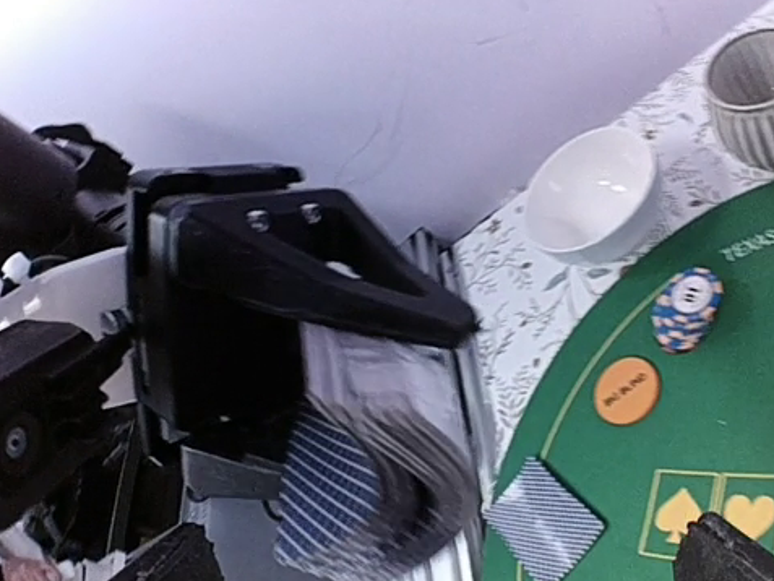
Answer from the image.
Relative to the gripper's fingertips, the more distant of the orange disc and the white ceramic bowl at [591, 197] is the white ceramic bowl.
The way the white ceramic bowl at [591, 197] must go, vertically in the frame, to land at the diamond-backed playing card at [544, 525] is down.
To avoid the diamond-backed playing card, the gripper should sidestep left.
